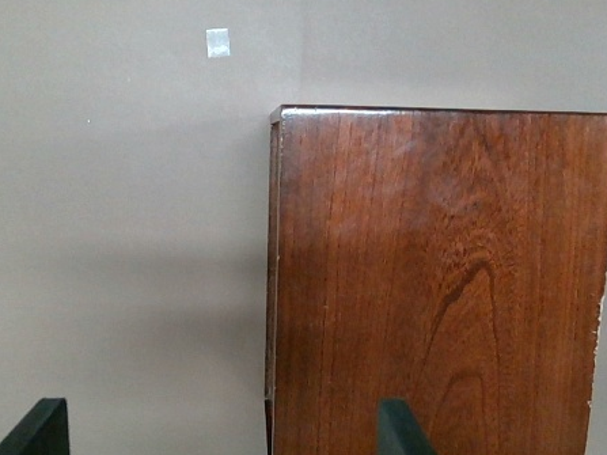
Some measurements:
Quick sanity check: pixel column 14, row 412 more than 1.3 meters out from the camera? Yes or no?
No.

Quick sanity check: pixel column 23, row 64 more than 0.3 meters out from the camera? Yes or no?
Yes.

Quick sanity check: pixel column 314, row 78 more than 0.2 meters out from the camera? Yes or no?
Yes.

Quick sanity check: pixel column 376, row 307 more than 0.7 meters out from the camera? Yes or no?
No.

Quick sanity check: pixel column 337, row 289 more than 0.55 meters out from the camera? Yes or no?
No.

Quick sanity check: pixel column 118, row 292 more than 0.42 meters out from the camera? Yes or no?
Yes.

